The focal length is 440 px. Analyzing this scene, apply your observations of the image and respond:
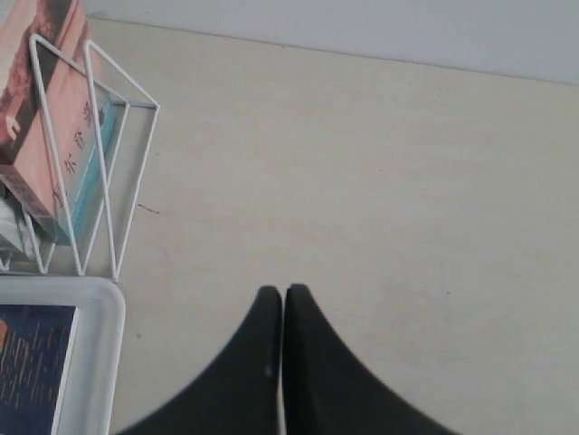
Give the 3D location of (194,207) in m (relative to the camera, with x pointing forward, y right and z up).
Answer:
(0.435, -0.091, -0.008)

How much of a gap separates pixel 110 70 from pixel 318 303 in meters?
0.340

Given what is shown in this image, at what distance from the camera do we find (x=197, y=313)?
1.280ft

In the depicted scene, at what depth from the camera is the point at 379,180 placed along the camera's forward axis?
1.534ft

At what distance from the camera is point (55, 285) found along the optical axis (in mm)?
378

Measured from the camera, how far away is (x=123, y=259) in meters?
0.405

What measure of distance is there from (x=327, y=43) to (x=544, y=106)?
26.8 cm

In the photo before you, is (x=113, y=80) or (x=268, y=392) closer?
(x=268, y=392)

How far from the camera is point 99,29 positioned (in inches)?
20.60

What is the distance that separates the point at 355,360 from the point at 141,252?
35.9 cm

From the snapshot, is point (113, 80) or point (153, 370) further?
point (113, 80)

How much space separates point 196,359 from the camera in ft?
1.224

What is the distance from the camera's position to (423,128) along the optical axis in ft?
1.654

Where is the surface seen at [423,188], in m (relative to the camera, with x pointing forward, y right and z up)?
(0.468, 0.142, 0.010)

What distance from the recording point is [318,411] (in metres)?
0.065
